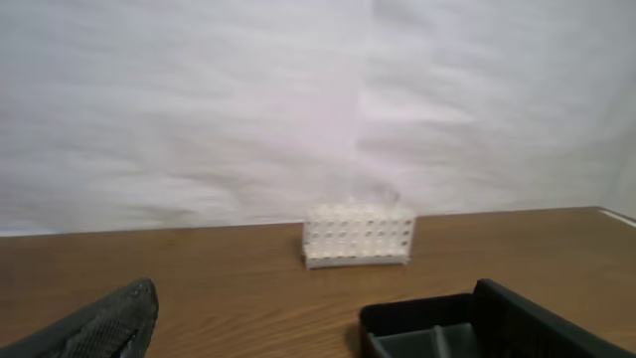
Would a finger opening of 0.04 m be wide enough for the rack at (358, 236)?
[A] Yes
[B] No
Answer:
[B] No
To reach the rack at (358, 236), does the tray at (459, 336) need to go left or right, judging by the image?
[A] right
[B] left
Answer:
[B] left
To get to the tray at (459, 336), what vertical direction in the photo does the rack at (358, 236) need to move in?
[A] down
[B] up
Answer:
[A] down
